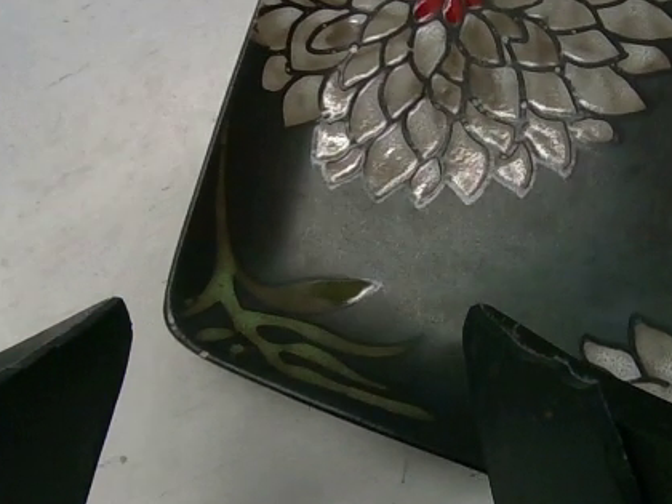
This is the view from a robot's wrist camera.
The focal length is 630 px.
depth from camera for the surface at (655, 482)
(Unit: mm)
71
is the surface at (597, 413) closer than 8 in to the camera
Yes.
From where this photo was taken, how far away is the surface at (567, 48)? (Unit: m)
0.191
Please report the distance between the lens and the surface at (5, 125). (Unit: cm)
23.0
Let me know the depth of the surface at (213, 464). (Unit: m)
0.205
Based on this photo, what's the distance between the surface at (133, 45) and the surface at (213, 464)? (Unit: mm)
150
